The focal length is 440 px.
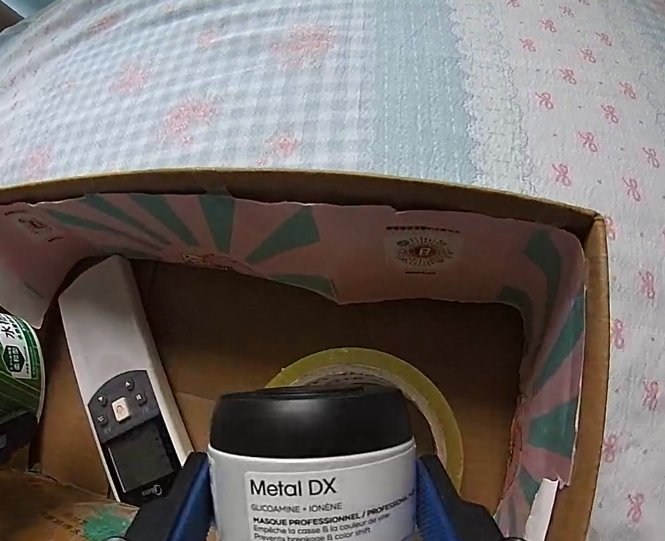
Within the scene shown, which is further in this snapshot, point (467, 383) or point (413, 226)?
point (467, 383)

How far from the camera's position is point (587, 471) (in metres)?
0.097

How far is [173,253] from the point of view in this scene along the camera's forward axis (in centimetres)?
23.2

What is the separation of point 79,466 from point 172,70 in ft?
1.066

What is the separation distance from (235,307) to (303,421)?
16.0 cm

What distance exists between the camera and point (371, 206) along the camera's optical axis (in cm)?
14.7

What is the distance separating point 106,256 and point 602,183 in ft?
1.044

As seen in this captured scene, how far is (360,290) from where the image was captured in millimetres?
207

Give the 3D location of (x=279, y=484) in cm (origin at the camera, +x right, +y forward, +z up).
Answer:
(-1.1, 8.1, -4.4)

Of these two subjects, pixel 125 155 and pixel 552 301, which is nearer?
pixel 552 301

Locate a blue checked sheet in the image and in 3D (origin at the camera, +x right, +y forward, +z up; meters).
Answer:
(381, 83), at (0.034, 0.281, 0.131)

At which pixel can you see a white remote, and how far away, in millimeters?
[113, 353], 226 millimeters

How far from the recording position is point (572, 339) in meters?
0.126

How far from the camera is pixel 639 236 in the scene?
21.1 cm

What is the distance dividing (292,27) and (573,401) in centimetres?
33.9

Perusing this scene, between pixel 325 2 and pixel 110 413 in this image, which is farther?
pixel 325 2

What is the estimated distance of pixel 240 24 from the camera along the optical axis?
13.44 inches

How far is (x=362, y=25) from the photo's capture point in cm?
31.0

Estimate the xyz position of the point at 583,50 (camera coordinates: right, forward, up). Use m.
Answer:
(0.194, 0.266, 0.183)
